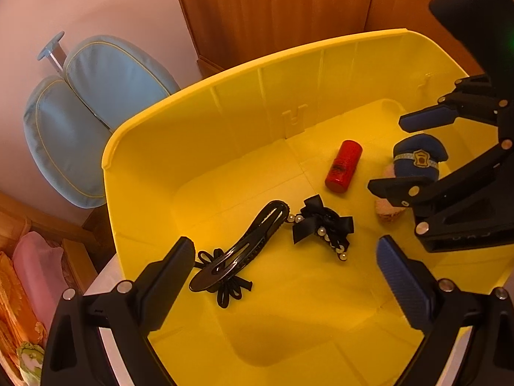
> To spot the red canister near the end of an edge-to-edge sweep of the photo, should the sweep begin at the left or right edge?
left
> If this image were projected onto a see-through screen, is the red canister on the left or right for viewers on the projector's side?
right
